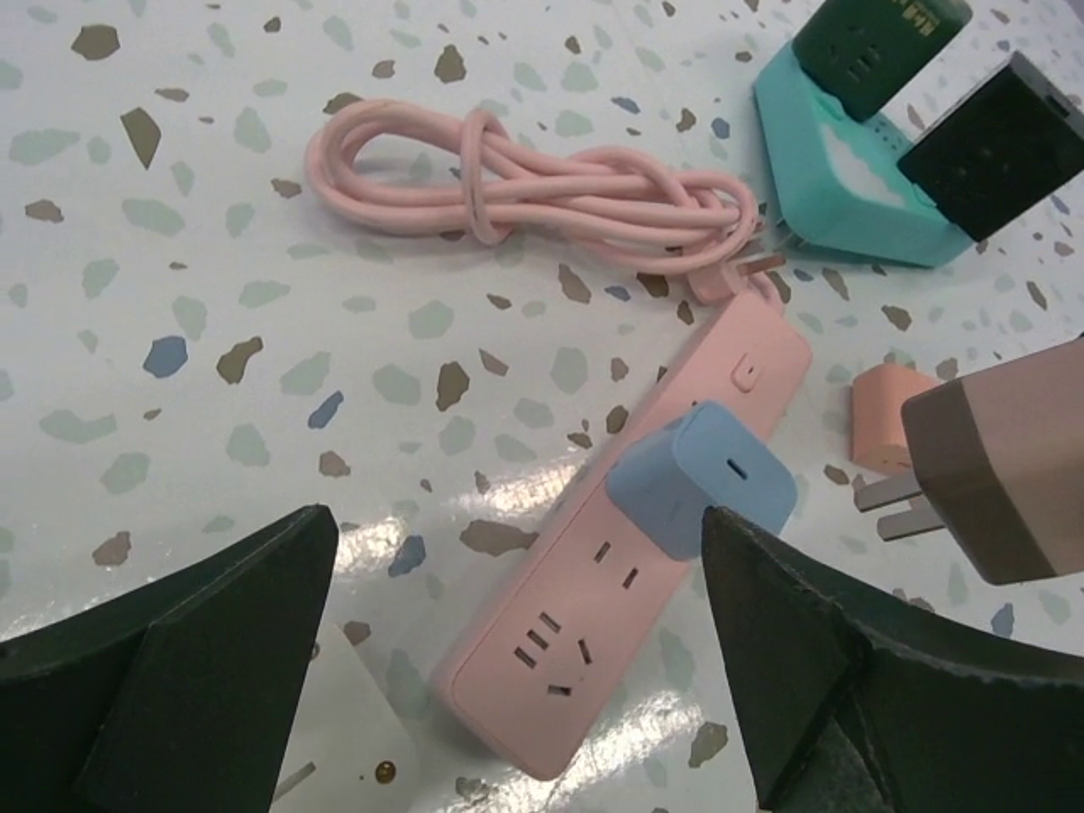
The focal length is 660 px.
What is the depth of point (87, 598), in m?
0.185
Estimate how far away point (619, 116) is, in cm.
33.3
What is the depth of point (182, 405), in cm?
21.3
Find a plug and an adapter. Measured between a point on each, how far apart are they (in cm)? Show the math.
Plug: at (702, 461), depth ≈ 18.7 cm
Adapter: at (1006, 144), depth ≈ 30.2 cm
Offset in the image plane ≈ 21.7 cm
Depth offset = 30.2 − 18.7 = 11.5 cm
Total distance = √(offset in the image plane² + depth offset²) = √(21.7² + 11.5²) = 24.6 cm
